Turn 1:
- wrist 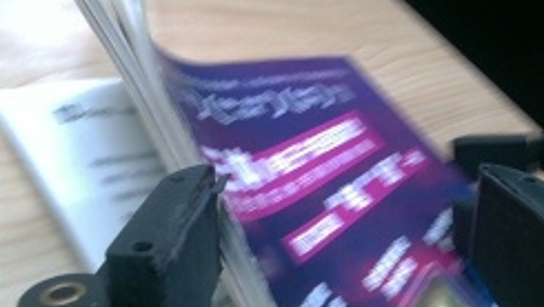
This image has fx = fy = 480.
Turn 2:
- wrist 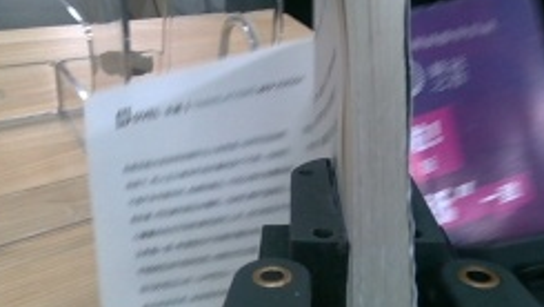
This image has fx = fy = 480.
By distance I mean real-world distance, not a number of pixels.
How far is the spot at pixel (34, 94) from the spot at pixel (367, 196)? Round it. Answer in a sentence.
It comes to 0.38 metres.
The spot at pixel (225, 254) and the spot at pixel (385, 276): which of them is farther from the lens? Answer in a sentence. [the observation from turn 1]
The spot at pixel (385, 276) is further.
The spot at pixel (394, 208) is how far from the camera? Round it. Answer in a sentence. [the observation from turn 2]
It's about 0.07 metres away.
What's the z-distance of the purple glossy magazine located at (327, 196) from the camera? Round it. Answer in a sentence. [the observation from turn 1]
It's 0.18 metres away.
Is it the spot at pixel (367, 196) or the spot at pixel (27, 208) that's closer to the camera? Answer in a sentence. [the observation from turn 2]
The spot at pixel (367, 196) is nearer.
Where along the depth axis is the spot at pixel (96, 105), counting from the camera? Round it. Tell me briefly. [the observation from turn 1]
About 0.17 metres.
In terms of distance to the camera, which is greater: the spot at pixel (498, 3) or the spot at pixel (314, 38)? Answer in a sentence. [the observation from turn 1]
It's the spot at pixel (498, 3).
